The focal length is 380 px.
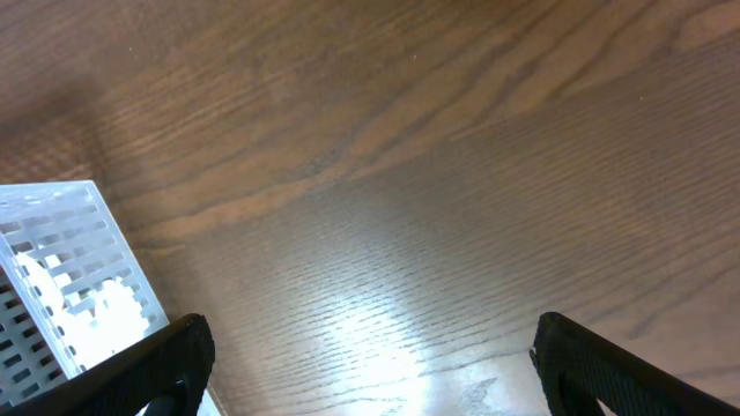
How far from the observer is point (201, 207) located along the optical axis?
0.941ft

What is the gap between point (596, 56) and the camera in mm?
234

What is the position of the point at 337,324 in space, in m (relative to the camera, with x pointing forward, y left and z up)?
(0.291, 0.023, -0.092)

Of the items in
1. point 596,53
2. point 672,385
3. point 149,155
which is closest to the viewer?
point 672,385

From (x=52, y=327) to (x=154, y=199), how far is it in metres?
0.107

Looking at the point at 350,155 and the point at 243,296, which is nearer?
the point at 350,155

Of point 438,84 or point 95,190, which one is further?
point 95,190

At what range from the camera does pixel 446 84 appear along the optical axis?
0.815 ft

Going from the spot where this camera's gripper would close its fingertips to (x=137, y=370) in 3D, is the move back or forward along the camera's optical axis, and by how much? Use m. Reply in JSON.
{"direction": "back", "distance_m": 0.026}

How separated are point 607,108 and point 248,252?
10.64 inches

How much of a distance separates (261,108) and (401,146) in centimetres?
10.3

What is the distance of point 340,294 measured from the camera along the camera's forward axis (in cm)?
28.6

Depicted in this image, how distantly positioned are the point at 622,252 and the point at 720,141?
0.293 feet

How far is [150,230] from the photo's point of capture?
296mm

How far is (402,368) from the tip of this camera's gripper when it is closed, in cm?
21.9

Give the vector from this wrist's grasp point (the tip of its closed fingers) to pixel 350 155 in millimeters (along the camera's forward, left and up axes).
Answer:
(171, 11, 71)

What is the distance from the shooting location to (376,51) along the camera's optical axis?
0.250 metres

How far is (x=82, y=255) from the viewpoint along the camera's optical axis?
25.8 centimetres

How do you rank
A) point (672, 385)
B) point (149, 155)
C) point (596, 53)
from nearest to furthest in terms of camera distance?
1. point (672, 385)
2. point (596, 53)
3. point (149, 155)

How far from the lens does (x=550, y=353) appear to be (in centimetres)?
8.5

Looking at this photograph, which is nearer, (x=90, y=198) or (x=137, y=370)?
(x=137, y=370)

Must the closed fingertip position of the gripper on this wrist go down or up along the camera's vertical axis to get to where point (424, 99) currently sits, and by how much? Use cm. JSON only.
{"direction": "up", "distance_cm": 10.6}

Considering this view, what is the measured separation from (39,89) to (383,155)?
0.268 m

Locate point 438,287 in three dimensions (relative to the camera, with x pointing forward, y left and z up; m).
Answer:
(0.276, -0.053, -0.059)

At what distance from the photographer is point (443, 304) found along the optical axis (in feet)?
0.911

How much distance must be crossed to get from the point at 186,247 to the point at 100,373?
25.0cm

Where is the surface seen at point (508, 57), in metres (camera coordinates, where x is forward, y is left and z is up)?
(0.241, -0.091, 0.096)
